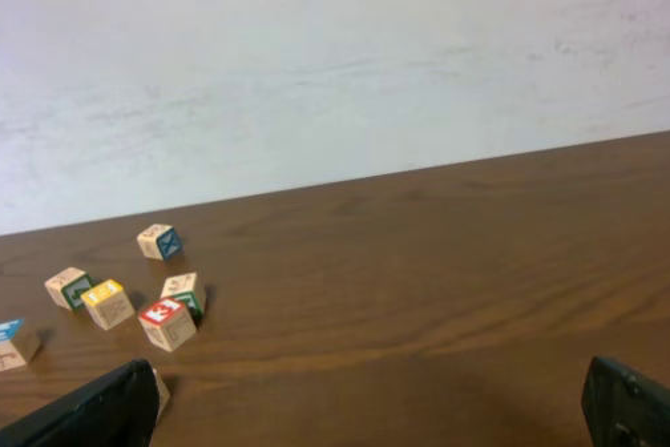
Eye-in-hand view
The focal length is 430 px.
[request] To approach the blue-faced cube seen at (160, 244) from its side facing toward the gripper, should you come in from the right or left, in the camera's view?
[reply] Right.
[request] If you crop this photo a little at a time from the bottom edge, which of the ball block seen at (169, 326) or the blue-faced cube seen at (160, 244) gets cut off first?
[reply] The ball block.
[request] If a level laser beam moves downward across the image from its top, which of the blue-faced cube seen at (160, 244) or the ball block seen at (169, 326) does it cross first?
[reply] The blue-faced cube.
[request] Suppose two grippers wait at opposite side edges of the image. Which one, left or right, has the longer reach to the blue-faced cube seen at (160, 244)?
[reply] Right.
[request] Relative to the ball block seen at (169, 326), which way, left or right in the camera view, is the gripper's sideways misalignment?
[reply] Right.
